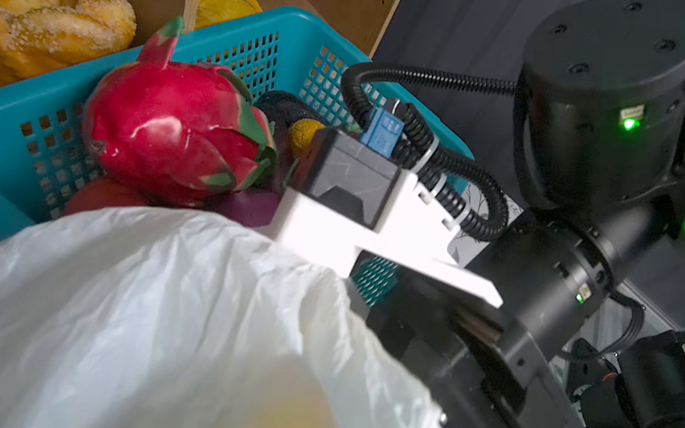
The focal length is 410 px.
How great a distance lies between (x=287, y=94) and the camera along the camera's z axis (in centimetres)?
47.1

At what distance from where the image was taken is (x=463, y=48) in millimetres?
619

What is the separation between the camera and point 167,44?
0.924 ft

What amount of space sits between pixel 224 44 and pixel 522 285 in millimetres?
337

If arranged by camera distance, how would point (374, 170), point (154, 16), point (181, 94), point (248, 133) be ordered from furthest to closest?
point (154, 16), point (248, 133), point (181, 94), point (374, 170)

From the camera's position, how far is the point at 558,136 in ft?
0.45

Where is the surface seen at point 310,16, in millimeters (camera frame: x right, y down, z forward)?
(-31, -207, 474)

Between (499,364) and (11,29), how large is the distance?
378mm

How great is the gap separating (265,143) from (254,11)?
0.28 m

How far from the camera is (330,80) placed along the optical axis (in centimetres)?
48.8

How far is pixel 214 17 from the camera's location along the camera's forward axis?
0.50 meters

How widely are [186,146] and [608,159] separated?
9.33 inches

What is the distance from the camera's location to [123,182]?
0.28m

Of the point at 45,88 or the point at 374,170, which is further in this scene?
the point at 45,88

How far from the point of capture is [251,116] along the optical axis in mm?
312

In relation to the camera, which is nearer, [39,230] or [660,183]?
[39,230]

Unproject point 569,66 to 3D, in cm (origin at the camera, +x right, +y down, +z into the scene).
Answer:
(7.8, -4.7, 12.9)

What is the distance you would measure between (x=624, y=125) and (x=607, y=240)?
2.35 inches

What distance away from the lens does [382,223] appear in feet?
0.46

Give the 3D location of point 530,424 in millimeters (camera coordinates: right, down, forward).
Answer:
(71, 74, 143)

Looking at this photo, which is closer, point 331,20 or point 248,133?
point 248,133

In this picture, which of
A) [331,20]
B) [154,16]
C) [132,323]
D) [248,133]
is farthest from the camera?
[331,20]

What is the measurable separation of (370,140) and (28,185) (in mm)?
257
